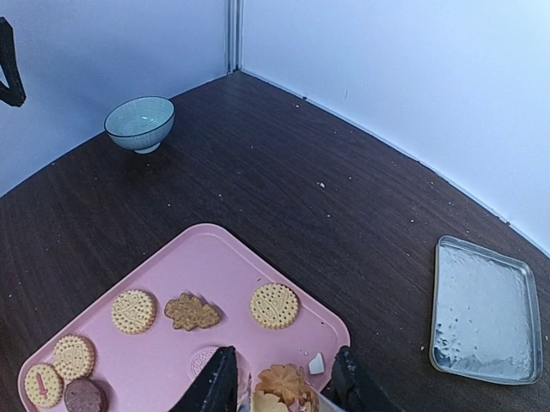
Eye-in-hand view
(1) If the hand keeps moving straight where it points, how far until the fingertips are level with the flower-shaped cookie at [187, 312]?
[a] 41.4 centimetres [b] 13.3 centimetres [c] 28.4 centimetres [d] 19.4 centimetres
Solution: b
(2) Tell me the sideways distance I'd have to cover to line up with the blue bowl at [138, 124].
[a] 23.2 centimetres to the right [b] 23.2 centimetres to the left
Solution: b
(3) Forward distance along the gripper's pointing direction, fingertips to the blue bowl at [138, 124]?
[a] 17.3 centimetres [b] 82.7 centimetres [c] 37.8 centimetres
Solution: c
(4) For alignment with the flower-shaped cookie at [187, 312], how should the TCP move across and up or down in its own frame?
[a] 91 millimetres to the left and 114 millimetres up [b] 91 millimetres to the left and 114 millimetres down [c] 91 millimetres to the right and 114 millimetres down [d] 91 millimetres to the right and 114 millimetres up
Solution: b
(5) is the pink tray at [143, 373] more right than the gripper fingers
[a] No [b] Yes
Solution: a
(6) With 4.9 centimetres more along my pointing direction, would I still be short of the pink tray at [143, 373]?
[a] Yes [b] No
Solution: a
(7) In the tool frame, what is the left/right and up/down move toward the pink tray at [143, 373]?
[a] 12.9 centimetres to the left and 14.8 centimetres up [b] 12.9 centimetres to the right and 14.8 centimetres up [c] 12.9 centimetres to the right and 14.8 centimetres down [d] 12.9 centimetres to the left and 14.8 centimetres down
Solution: d
